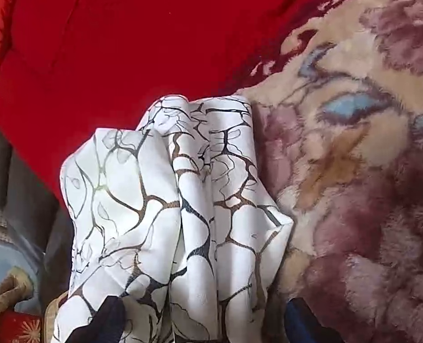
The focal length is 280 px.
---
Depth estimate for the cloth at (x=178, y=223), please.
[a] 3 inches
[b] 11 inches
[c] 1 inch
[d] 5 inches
[d]
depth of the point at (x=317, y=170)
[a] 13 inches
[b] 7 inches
[b]
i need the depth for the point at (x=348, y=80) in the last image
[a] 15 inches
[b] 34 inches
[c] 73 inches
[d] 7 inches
[d]
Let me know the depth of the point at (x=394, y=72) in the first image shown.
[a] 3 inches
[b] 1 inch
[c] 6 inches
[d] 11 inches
[c]
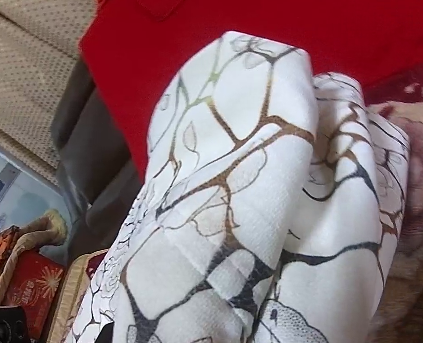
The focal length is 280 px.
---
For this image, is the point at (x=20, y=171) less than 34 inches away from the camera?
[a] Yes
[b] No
[b]
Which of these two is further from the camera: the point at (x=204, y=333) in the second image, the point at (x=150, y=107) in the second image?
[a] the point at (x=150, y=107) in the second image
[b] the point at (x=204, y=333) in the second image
[a]
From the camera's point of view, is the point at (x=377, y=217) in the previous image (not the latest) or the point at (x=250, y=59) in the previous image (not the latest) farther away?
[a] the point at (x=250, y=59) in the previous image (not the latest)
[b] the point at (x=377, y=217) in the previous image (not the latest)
[a]
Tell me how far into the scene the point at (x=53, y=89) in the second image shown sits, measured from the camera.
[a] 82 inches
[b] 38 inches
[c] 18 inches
[b]
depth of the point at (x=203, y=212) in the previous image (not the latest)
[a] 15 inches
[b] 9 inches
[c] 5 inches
[c]
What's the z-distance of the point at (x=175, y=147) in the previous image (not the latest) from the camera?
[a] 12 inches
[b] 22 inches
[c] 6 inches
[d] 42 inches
[c]
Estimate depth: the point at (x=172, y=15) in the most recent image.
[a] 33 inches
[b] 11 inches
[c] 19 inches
[c]
